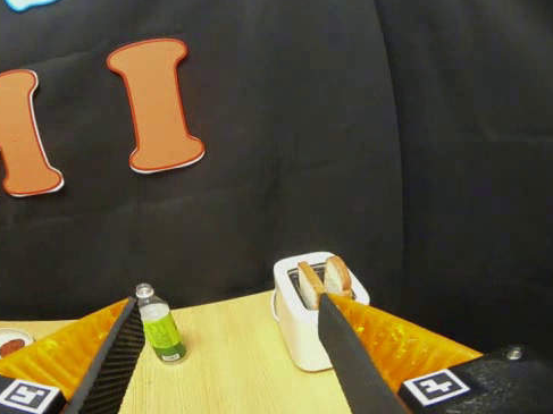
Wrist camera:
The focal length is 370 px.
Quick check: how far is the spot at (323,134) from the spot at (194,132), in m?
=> I get 0.289 m.
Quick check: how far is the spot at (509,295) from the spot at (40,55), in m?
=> I get 1.174 m.
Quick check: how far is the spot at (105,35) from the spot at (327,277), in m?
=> I get 0.679 m.
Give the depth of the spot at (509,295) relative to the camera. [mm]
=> 663 mm from the camera.
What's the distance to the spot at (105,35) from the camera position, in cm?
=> Looks like 61.1 cm.
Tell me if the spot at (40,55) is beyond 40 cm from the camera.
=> Yep
